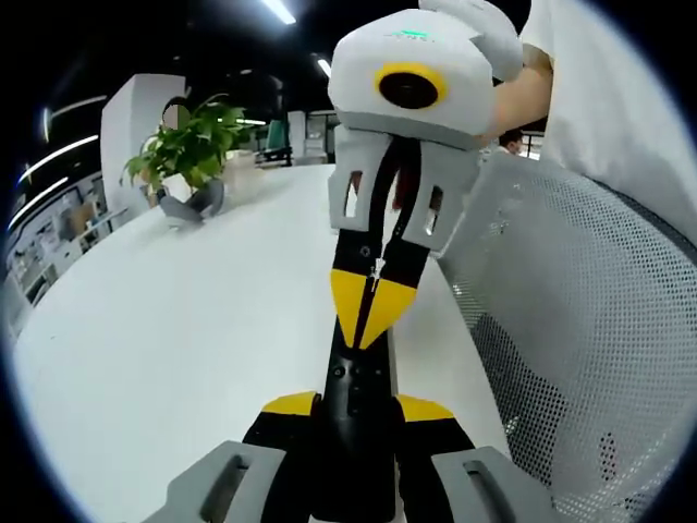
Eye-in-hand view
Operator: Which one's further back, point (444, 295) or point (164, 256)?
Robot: point (164, 256)
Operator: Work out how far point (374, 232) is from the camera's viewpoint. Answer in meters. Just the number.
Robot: 0.120
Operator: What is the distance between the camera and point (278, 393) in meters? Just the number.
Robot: 0.126
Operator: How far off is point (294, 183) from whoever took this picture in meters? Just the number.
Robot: 0.733
